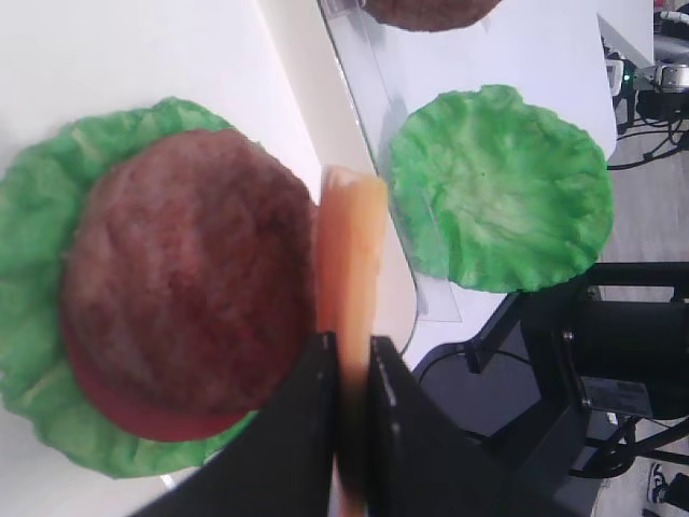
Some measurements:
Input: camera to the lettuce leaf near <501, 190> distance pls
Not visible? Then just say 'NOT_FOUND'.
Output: I'd say 27.0 cm.
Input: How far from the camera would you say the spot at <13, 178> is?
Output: About 13.5 cm from the camera.
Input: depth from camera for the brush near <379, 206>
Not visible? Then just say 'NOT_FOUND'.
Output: NOT_FOUND
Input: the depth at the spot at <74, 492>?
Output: Around 16.7 cm.
